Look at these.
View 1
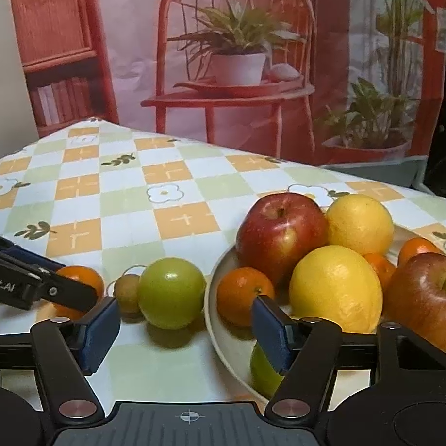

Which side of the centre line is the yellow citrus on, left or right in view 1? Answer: right
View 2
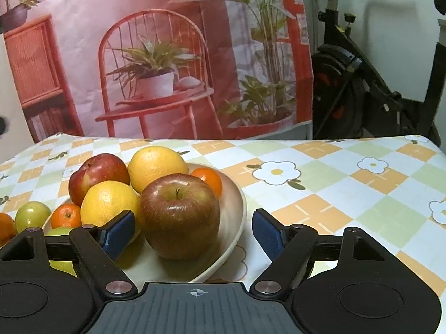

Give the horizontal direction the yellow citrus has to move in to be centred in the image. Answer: right
